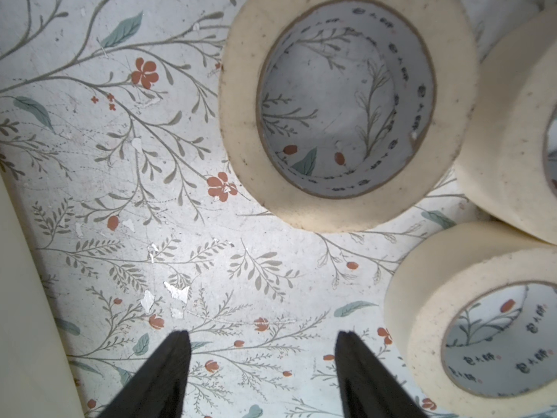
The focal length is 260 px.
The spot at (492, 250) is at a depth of 151 mm.
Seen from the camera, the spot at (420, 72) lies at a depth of 122 mm.
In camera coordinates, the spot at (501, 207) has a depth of 142 mm.
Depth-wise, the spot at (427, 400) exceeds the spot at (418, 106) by 99 mm.
